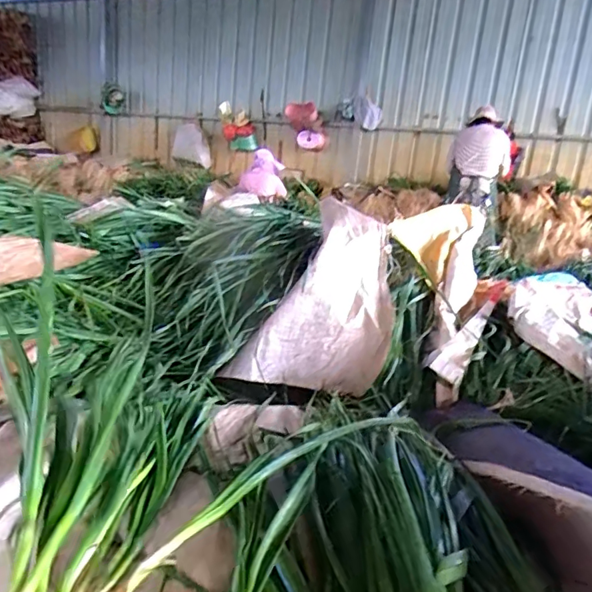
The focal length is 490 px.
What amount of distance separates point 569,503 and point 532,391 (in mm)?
467

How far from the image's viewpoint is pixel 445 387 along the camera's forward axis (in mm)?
952

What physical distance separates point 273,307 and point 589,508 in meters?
0.66

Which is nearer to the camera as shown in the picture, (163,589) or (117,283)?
(163,589)

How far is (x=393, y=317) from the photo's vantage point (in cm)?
104.6

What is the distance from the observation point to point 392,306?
1063mm

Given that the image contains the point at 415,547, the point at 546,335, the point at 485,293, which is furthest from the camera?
the point at 485,293

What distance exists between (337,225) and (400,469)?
0.67 meters

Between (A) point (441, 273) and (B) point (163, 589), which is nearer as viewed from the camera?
(B) point (163, 589)

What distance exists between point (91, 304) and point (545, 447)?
0.87m

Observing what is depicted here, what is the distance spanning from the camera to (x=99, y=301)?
1.04m

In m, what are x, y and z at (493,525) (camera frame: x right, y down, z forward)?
(0.217, 0.253, 0.537)

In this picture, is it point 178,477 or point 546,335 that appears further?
point 546,335

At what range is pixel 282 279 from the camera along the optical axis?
3.490ft

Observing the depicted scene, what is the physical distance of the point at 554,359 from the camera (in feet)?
3.11

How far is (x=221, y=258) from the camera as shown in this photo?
1.04 m

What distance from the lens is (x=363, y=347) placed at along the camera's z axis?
3.336ft

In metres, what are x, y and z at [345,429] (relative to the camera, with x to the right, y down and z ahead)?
(0.065, 0.176, 0.643)

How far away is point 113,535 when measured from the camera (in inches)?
20.76

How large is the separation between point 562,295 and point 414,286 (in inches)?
14.79

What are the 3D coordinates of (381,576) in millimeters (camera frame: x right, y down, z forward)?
(82, 269, 468)

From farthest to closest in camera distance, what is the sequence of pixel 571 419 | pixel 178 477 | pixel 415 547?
pixel 571 419, pixel 178 477, pixel 415 547

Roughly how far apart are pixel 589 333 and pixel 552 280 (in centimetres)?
20.0
